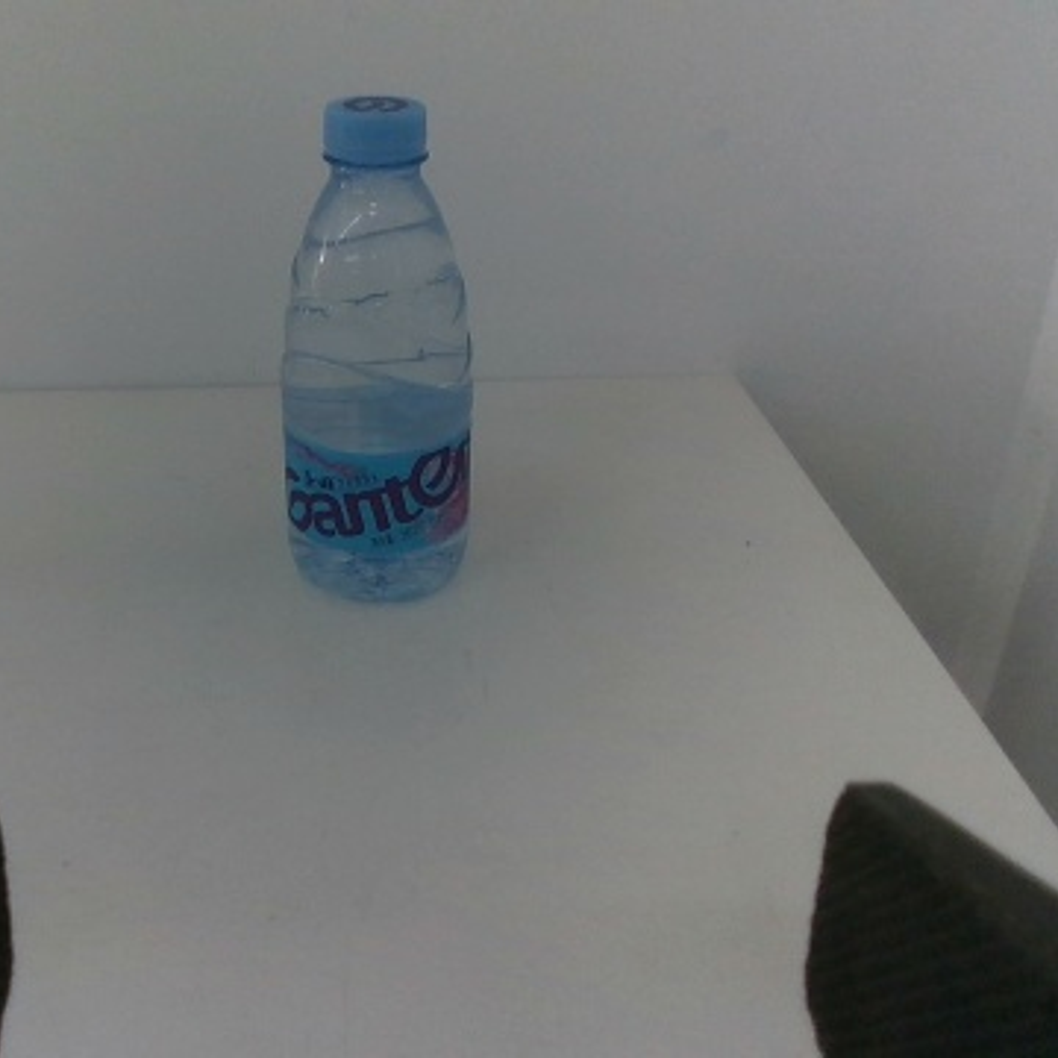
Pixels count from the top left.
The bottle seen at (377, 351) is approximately 2.3 inches in width.
